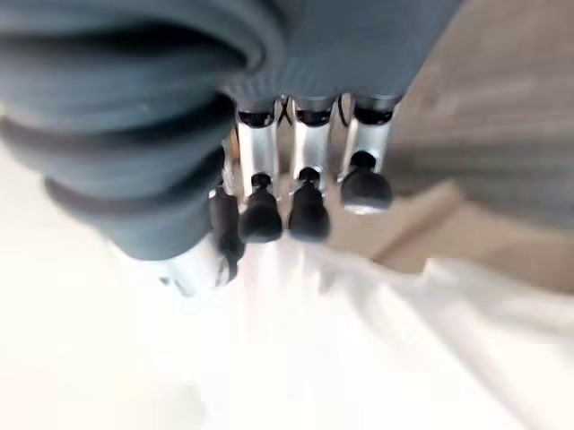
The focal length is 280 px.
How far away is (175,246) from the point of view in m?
0.086

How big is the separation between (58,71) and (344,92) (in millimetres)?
77

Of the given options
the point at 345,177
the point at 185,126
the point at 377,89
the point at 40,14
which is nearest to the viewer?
the point at 40,14

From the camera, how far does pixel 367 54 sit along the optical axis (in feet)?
0.232

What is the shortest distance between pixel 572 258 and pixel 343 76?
0.252 m

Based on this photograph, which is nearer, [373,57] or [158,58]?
[158,58]

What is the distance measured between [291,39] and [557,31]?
30.4 centimetres

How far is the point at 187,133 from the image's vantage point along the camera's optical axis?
6.1cm

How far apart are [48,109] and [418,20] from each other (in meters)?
0.075

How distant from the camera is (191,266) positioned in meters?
0.100

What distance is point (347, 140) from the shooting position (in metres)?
0.131

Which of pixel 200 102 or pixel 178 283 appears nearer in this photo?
pixel 200 102

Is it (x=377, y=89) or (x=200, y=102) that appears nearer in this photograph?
(x=200, y=102)

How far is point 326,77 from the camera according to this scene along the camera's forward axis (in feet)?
0.261

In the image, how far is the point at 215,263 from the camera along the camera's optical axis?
4.32 inches

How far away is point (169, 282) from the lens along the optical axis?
10.6cm

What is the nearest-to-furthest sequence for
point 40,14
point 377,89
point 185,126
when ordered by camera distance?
point 40,14 < point 185,126 < point 377,89

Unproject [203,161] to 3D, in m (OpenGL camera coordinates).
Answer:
(-0.018, 0.017, -0.072)

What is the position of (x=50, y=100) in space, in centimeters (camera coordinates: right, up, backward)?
(-3.6, 2.1, -4.6)

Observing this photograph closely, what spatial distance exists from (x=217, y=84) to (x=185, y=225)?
1.50 inches

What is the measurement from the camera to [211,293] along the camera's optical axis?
0.124m

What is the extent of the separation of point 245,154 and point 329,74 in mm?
63

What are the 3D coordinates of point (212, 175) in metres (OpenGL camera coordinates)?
(-0.017, 0.014, -0.076)
